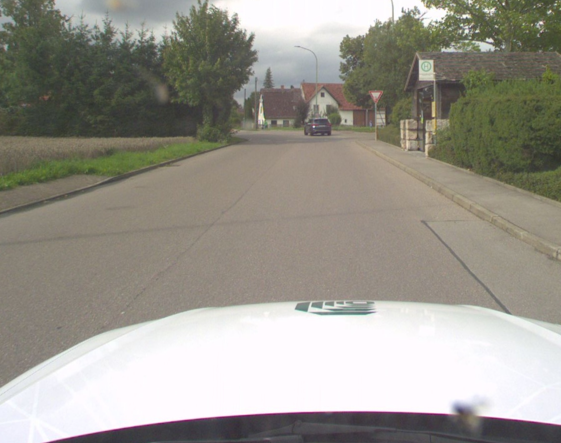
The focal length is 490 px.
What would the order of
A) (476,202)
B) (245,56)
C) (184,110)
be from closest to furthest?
(476,202) < (245,56) < (184,110)

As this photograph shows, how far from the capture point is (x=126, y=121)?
34979 millimetres

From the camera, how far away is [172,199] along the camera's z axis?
390 inches

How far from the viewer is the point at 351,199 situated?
912 centimetres

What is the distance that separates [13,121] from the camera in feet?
114

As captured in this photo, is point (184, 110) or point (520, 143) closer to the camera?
point (520, 143)

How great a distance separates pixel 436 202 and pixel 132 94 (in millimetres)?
31035

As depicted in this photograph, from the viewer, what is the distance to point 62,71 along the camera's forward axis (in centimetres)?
3431

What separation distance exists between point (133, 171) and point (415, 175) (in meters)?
8.38

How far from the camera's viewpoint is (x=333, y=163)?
54.2 feet

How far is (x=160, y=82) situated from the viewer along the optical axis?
115ft

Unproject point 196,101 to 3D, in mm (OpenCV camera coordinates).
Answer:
(-5513, -7852, 31976)

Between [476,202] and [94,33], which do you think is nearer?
[476,202]

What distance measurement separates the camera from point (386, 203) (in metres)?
8.56

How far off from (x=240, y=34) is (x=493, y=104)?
24.8 meters

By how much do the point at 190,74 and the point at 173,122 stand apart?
6.72 m

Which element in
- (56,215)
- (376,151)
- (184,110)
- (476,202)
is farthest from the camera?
(184,110)

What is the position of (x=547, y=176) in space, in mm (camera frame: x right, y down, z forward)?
(4341, -677, 7530)

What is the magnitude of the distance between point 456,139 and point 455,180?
7.15 ft

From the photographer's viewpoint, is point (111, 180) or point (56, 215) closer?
point (56, 215)

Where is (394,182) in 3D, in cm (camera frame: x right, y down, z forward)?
(269, -90, 1125)

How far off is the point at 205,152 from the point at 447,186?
16.5m

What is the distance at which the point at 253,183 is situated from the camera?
39.0 ft
